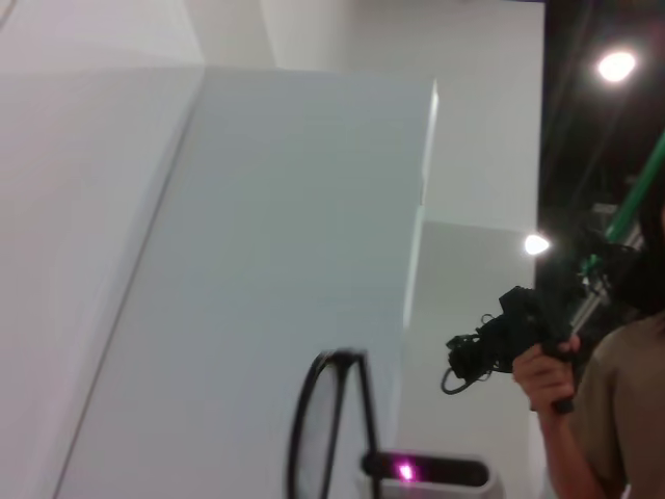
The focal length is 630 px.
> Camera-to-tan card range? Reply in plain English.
There isn't a tan card in this view.
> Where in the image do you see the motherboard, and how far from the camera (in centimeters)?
I can't see the motherboard here.
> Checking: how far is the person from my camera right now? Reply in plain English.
Looks like 86.5 cm.
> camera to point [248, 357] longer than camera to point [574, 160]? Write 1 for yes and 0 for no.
0
